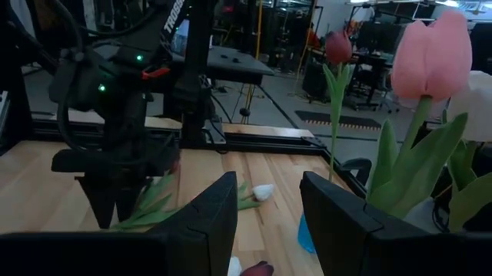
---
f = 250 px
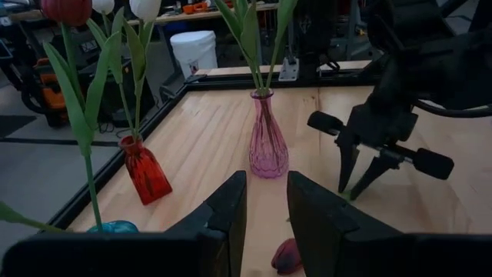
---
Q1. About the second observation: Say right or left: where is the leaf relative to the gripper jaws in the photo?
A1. left

